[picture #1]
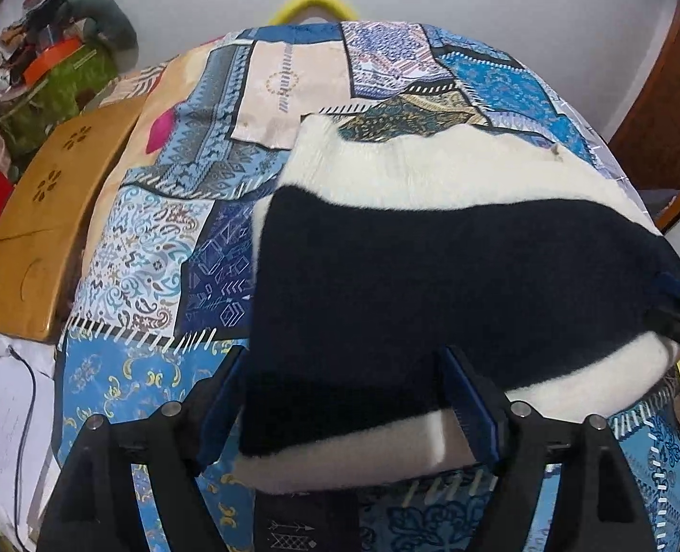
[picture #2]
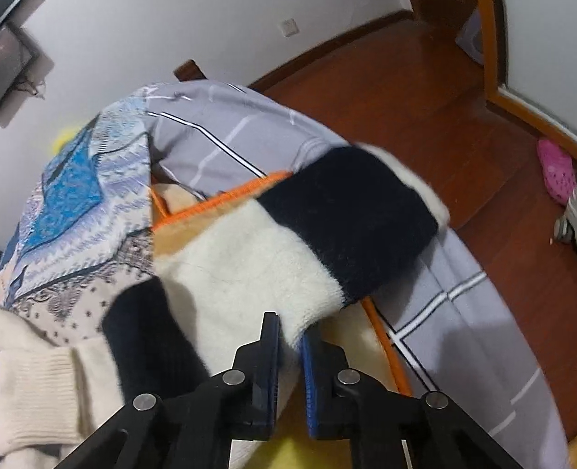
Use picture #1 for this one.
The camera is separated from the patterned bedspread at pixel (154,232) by 21.1cm.
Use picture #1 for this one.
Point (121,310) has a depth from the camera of 17.7cm.
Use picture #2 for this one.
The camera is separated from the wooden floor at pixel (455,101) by 86.8cm.
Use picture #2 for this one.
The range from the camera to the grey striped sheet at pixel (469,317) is 14.5cm.
